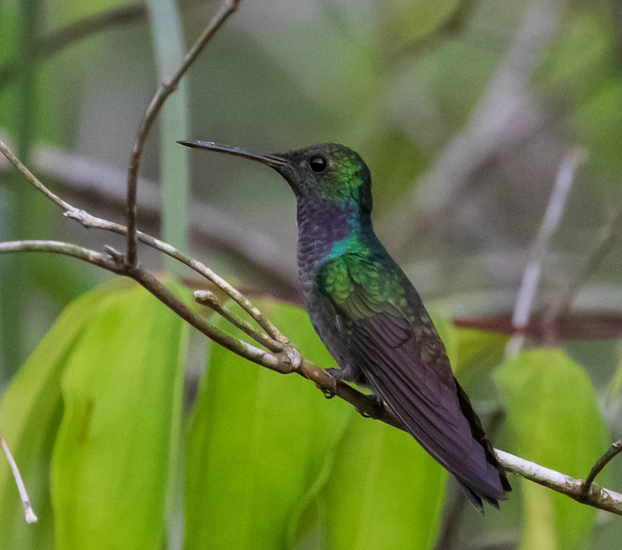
What is the depth value of point 345,342?
A. 277mm B. 90mm C. 190mm D. 130mm

C

The hummingbird @ 377,313 and point 137,458: distance?
A. 367mm B. 90mm C. 45mm D. 182mm

C

What's the range from the camera to the hummingbird?
A. 564mm B. 190mm C. 110mm D. 327mm

B

I'd like to know the distance between point 540,384 and point 164,349.
A. 67mm B. 126mm C. 234mm

A

Depth of point 164,349 from the viewer?
A. 192mm B. 95mm

A

